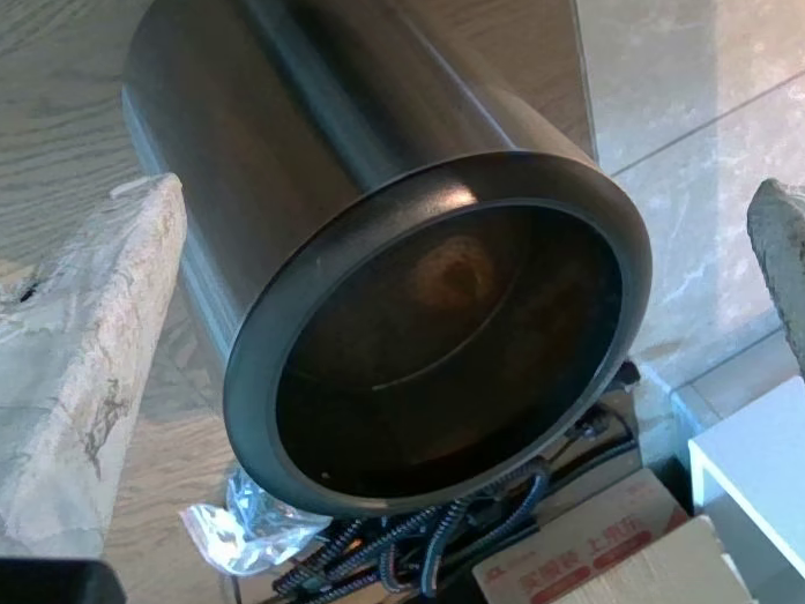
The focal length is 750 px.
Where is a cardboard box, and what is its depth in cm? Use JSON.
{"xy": [632, 514], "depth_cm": 101.8}
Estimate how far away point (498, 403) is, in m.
0.416
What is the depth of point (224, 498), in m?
0.820
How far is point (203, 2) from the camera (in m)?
0.443
